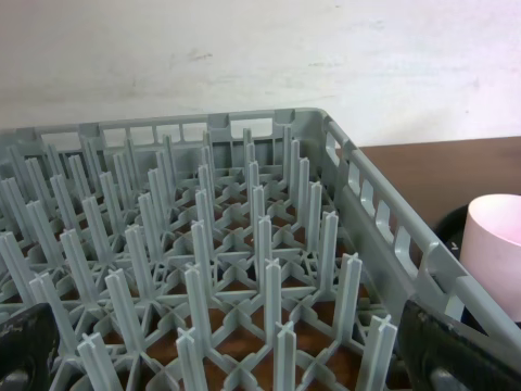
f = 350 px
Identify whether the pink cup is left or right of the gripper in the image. right
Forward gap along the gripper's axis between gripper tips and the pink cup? approx. 132mm
